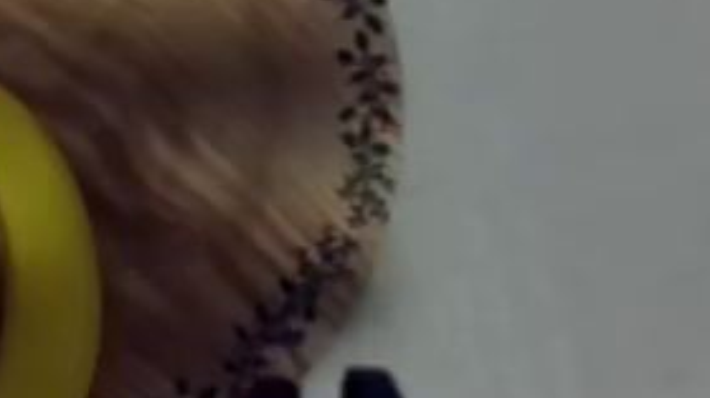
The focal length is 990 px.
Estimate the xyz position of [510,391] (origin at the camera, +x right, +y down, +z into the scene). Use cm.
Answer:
(6.2, 7.8, 38.9)

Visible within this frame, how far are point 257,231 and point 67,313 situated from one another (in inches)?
3.18

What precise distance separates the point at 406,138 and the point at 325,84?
40 mm

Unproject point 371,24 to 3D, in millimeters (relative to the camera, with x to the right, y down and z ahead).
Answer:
(6, -67, 375)

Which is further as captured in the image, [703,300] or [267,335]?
[703,300]

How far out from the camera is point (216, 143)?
0.358m

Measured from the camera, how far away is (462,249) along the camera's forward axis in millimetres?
388

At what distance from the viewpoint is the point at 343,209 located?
0.365 metres

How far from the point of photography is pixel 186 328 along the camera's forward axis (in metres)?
0.345

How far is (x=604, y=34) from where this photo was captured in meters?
0.419

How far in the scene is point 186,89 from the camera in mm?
357

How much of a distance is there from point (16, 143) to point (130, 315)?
0.075 meters

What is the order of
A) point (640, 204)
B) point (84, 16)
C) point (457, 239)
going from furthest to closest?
1. point (640, 204)
2. point (457, 239)
3. point (84, 16)

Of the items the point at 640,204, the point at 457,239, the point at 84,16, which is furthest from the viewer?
the point at 640,204

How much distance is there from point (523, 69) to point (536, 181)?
4.7 centimetres

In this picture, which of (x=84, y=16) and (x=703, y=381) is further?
(x=703, y=381)

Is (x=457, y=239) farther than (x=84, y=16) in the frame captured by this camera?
Yes

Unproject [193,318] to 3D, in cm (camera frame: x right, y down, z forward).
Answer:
(-5.7, 4.2, 34.6)

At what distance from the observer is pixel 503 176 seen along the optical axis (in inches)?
15.62

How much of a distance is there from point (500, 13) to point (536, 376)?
0.492 feet

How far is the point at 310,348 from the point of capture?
355 millimetres

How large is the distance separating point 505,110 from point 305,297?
11.5cm

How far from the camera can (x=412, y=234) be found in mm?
382
